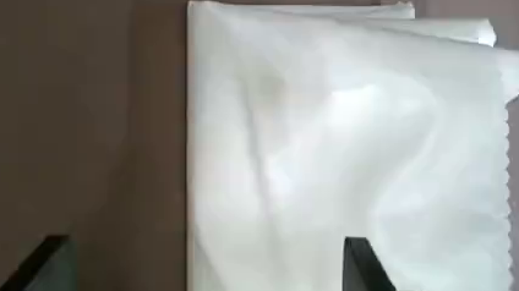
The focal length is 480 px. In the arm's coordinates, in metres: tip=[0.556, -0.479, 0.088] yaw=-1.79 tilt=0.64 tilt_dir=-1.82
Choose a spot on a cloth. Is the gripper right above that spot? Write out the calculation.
Cloth: at (345, 181)
Where the gripper would land: (116, 179)
Offset right in the picture: about 0.084 m
Offset up in the picture: about -0.001 m
Picture right, in the arm's axes = (cos(yaw), sin(yaw)) = (cos(-1.79), sin(-1.79)) = (-0.217, -0.976)
Picture up, in the arm's axes = (-sin(yaw), cos(yaw)) = (0.976, -0.217)
Move = offset right * picture right + offset up * picture up = 0.084 * (-0.217, -0.976) + (-0.001) * (0.976, -0.217) = (-0.019, -0.082) m
Goal = tip + move = (0.556, -0.479) + (-0.019, -0.082) = (0.537, -0.561) m
Distance to move = sqrt((-0.019)^2 + (-0.082)^2) = 0.084 m
Lined up (within 0.02 m)? 0.084 >= 0.02, so no
